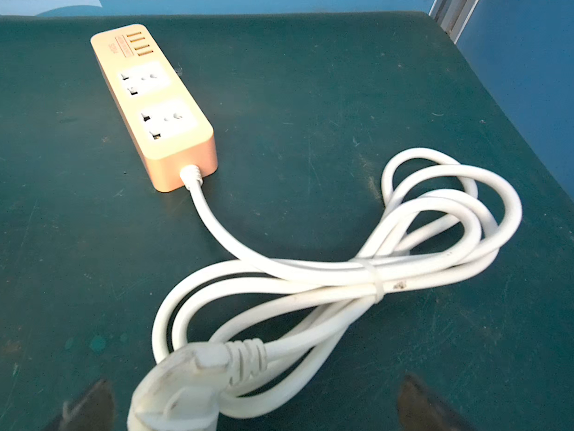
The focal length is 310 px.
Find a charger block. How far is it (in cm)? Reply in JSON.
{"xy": [169, 127], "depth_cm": 21.9}
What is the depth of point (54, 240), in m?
0.201
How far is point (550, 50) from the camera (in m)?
0.261
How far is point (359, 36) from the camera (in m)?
0.360
